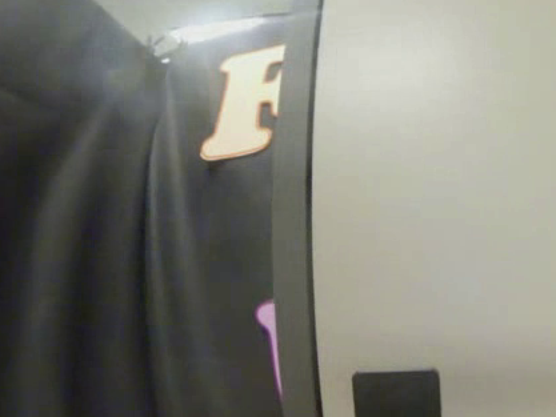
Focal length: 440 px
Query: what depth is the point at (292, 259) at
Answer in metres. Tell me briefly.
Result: The point at (292, 259) sits 0.182 m from the camera.
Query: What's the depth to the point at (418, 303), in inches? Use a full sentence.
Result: Relative to the camera, the point at (418, 303) sits at a depth of 6.3 in.
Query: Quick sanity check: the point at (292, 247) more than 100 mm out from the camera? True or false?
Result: true
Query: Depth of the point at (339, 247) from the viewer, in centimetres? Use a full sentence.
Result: Looking through the camera, the point at (339, 247) is about 17.7 cm away.
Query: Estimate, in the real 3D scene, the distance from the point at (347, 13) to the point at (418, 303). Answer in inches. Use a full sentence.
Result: The segment joining the point at (347, 13) and the point at (418, 303) has a length of 6.8 in.
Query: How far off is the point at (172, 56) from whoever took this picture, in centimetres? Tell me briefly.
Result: The point at (172, 56) is at a depth of 116.8 cm.
